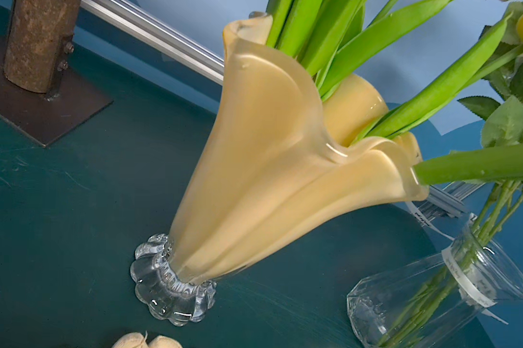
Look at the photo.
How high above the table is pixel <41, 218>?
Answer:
Roughly 0 mm.
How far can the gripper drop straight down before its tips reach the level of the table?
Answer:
Roughly 173 mm.
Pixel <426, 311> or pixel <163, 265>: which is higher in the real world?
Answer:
Pixel <426, 311>.
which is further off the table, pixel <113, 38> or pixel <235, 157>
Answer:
Pixel <235, 157>.
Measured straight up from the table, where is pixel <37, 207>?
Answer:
Roughly 0 mm.
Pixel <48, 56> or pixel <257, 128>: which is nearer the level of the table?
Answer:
Pixel <48, 56>.
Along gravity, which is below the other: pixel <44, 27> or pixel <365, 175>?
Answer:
Pixel <44, 27>.
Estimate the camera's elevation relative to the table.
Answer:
Roughly 260 mm.
